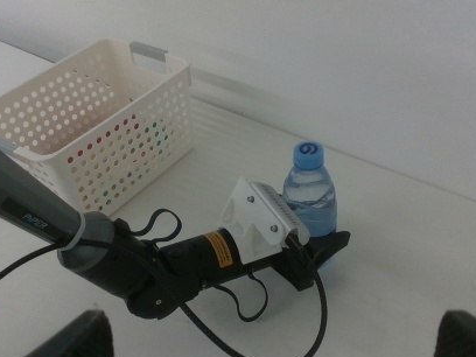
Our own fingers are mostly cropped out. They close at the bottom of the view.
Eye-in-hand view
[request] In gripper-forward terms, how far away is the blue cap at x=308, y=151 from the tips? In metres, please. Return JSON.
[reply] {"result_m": 0.412}
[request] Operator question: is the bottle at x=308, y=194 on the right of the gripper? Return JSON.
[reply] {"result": true}
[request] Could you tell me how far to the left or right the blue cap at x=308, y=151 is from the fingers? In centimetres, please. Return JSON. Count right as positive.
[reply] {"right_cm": 5.5}
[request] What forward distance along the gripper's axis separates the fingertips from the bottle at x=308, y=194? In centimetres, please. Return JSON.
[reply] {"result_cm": 42.3}
